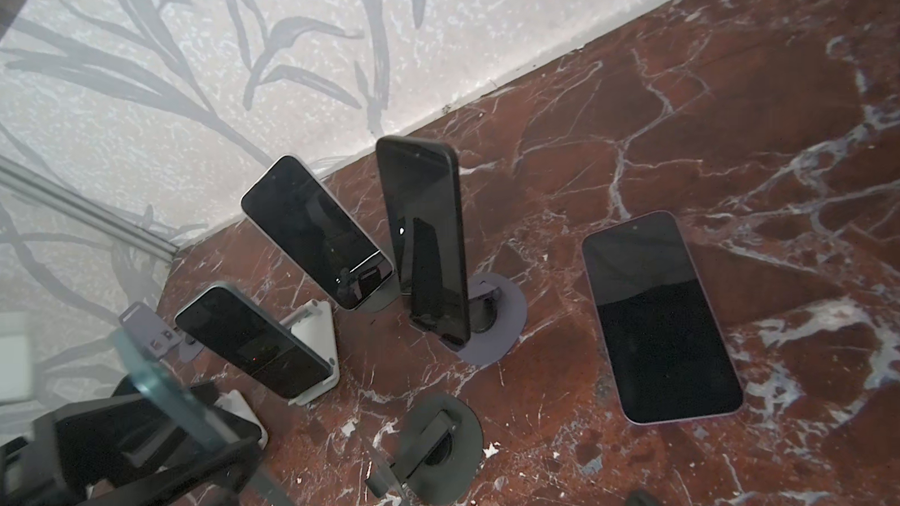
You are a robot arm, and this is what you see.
Is the marble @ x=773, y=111 neither left of the centre nor in the exact middle of the photo?
(A) no (B) yes
(B) yes
Which of the phone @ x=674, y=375 or the marble sits with a smaller gap to the image's upper border?
(A) the phone (B) the marble
(B) the marble
With the camera turning rightward, would whatever is at the centre of the current view leave the shot later or earlier than the phone?
(A) earlier (B) later
(A) earlier
